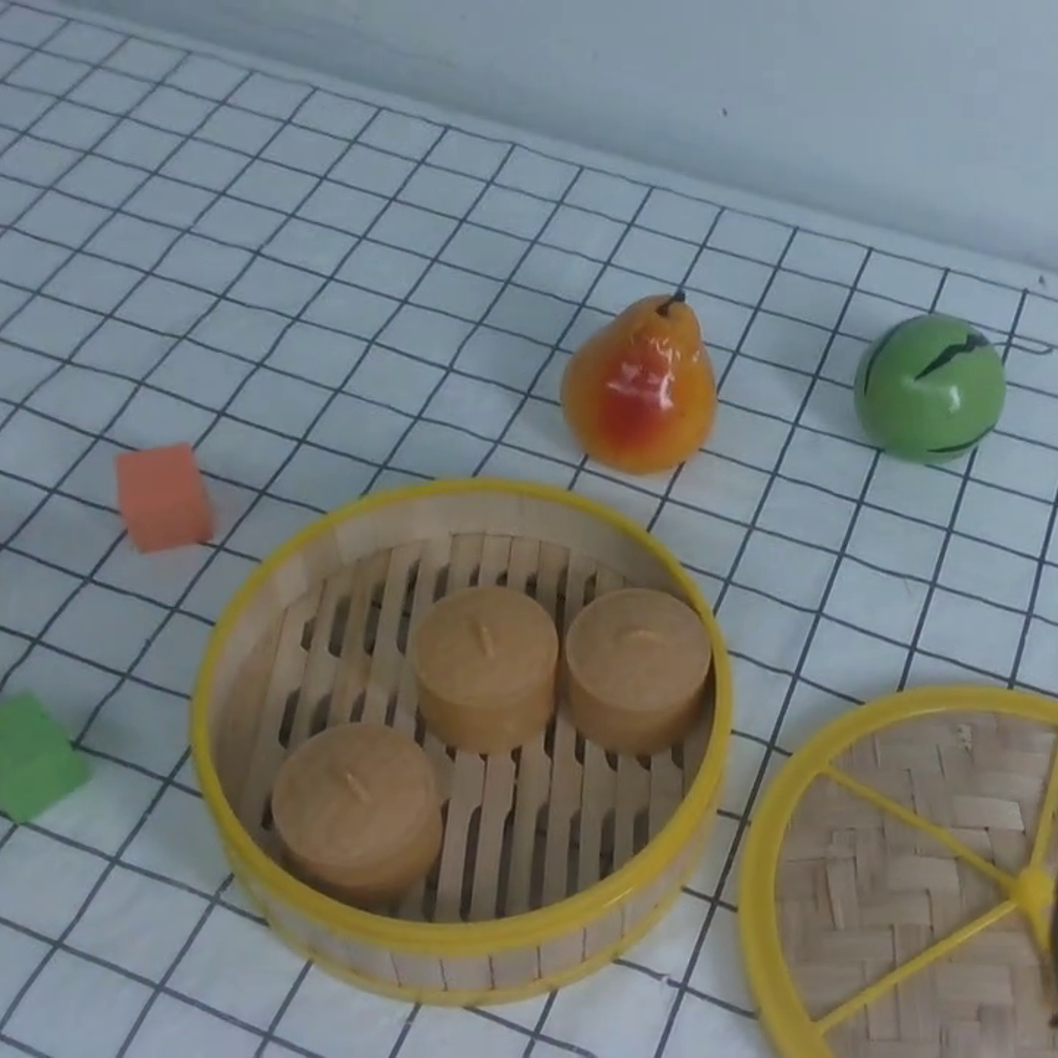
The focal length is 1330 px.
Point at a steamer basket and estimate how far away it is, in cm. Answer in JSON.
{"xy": [581, 820], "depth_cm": 56.4}
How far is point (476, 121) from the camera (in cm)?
91.4
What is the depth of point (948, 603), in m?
0.664
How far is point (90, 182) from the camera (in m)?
0.866
